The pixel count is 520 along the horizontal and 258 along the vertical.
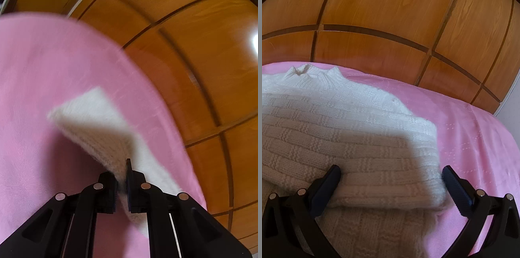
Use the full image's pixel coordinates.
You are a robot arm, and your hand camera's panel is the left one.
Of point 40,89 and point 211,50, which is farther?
point 211,50

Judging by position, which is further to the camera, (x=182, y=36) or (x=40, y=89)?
(x=182, y=36)

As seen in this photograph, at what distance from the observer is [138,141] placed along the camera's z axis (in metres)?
0.146

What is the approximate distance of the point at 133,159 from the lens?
0.420ft

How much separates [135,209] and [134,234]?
0.072 metres

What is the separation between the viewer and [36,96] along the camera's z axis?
0.263 ft

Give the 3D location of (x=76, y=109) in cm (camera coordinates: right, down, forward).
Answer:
(-5.0, -2.0, 11.0)

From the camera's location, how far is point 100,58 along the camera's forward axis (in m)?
0.168

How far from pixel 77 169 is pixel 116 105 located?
91 millimetres

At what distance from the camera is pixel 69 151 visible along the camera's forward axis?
84mm

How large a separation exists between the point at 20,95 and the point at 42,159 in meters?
0.054

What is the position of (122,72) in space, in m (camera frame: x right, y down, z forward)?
(-0.010, -0.098, 0.194)

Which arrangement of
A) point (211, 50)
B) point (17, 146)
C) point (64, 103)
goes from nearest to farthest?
1. point (17, 146)
2. point (64, 103)
3. point (211, 50)

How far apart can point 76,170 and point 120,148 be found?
0.049 meters

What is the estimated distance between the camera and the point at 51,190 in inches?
2.52

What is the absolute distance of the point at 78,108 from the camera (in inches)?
4.40

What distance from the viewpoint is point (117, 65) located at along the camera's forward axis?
7.66 inches
